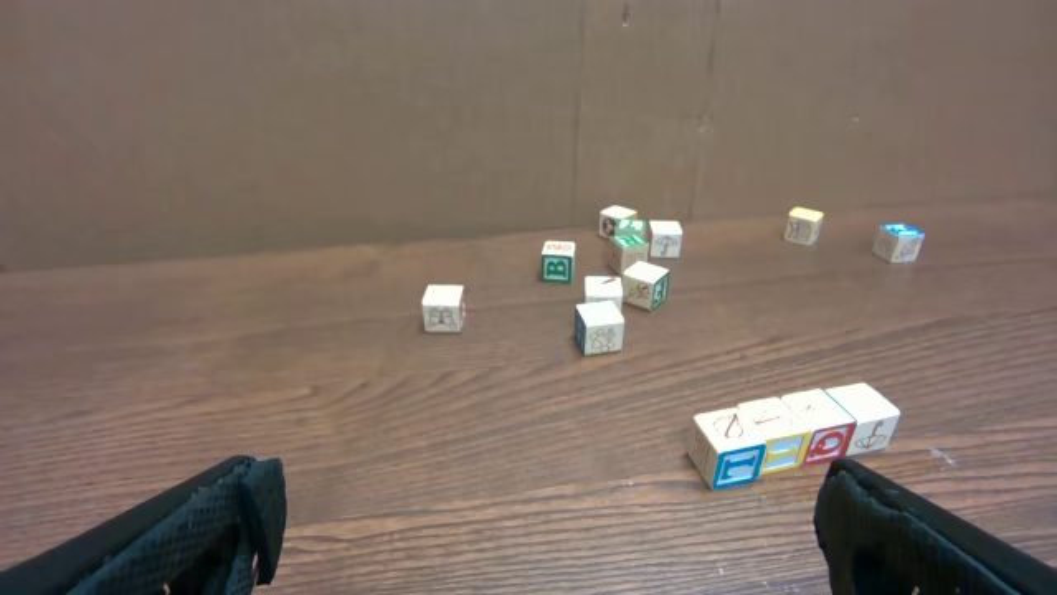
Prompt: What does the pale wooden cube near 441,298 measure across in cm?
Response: 3.4 cm.

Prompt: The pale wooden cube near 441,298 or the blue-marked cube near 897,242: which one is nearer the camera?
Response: The pale wooden cube.

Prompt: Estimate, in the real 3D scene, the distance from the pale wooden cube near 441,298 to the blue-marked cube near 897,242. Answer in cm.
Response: 45.9 cm.

